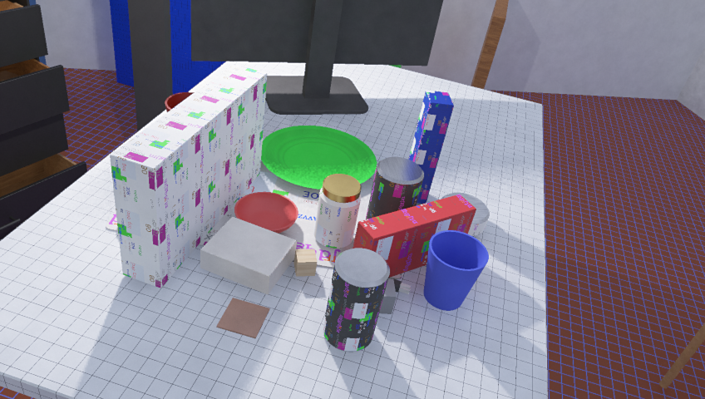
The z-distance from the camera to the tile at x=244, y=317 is 739mm.
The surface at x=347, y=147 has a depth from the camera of 1103mm.
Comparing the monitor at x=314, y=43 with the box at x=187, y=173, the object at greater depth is the monitor.
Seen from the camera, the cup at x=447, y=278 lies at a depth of 764mm.
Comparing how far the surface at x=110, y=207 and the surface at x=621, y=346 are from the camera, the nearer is the surface at x=110, y=207.
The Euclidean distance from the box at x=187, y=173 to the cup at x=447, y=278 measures 365mm.
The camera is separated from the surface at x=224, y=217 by 893mm.
